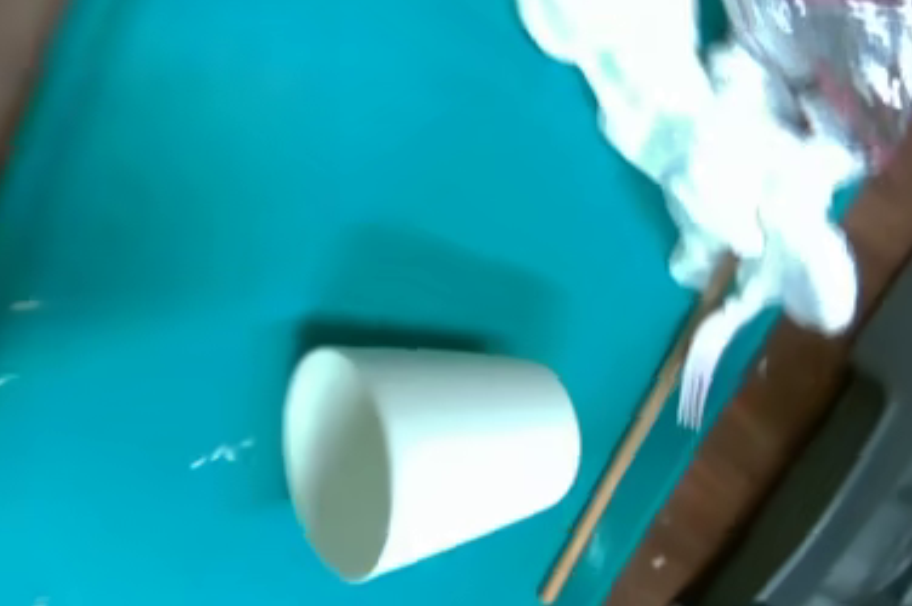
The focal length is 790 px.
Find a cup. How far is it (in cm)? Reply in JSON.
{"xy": [432, 437], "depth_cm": 23.4}
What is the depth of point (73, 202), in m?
0.236
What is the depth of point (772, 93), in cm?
29.5
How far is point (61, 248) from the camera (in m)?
0.240
